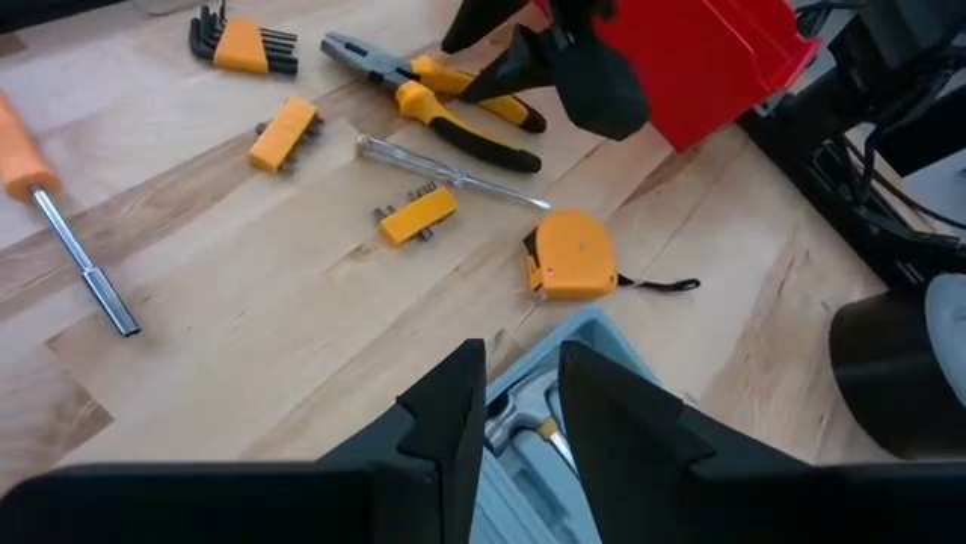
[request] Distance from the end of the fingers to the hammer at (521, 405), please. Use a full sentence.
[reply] Measured at the fingertips, my distance to the hammer at (521, 405) is 16.0 cm.
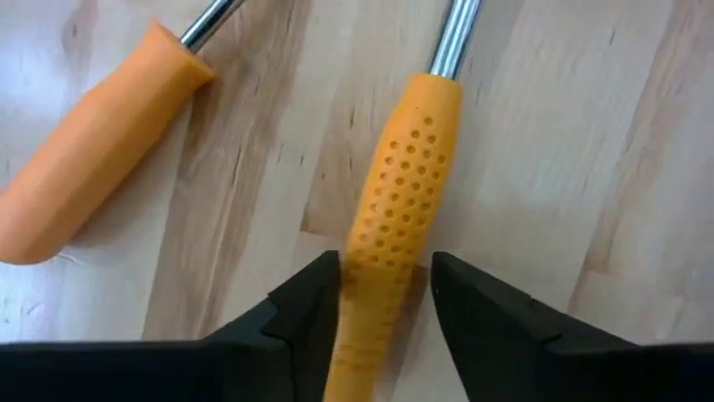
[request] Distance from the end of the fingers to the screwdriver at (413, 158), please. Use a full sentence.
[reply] Measured at the fingertips, my distance to the screwdriver at (413, 158) is 3.4 cm.
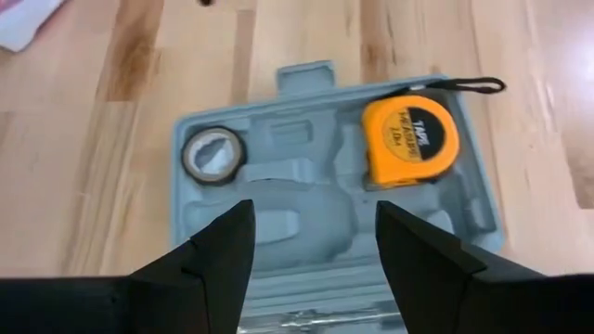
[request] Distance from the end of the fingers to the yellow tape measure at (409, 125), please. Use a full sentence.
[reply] Measured at the fingertips, my distance to the yellow tape measure at (409, 125) is 11.9 cm.
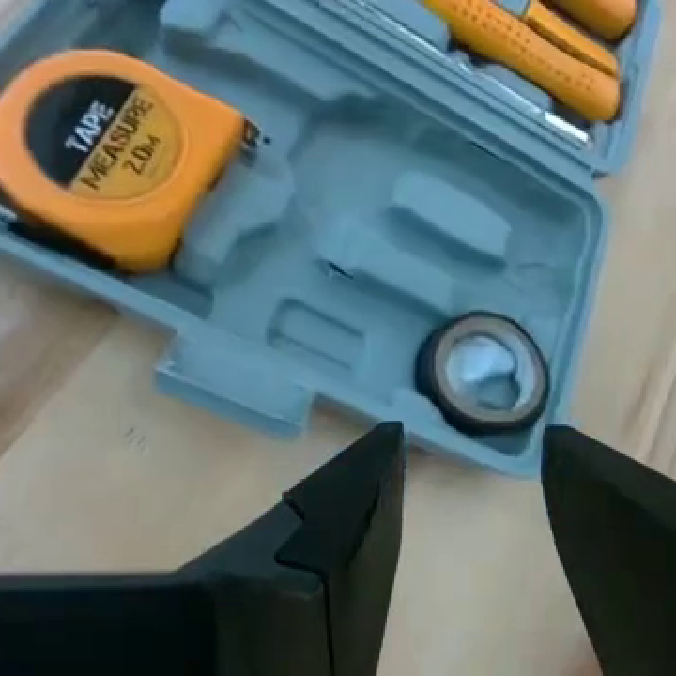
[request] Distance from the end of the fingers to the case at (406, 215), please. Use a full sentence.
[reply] Measured at the fingertips, my distance to the case at (406, 215) is 13.2 cm.
